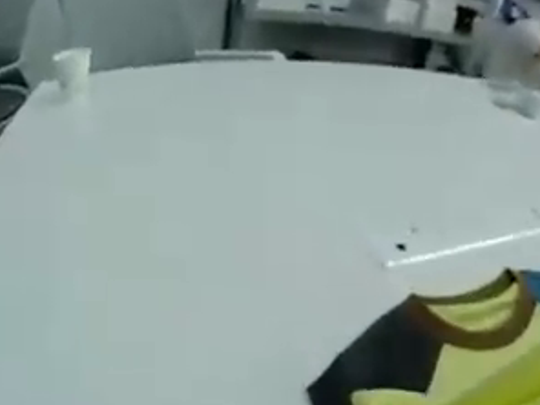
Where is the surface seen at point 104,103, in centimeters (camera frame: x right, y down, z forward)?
(-27.9, -16.3, 58.5)

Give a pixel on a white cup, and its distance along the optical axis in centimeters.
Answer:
[70, 68], 55.0 centimeters

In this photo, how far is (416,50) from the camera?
2.611m

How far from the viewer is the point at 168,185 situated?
40.5 cm

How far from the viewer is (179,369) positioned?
0.776ft

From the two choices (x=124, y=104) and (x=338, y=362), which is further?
(x=124, y=104)

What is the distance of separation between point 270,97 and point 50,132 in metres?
0.358

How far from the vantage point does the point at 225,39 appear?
228.2 centimetres

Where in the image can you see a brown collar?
(477, 316)

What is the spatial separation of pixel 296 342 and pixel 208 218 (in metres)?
0.153

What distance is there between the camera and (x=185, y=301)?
0.930 feet

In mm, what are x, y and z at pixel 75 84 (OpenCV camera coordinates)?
(-335, -195, 569)

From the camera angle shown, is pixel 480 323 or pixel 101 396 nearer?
pixel 101 396

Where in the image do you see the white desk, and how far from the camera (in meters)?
[185, 274], 0.305 meters

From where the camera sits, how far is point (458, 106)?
0.716 m

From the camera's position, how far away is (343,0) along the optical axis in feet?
6.661

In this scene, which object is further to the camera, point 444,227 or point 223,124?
point 223,124

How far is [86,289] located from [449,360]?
286mm

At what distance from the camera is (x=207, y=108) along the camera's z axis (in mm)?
574

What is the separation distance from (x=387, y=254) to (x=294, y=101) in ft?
1.184
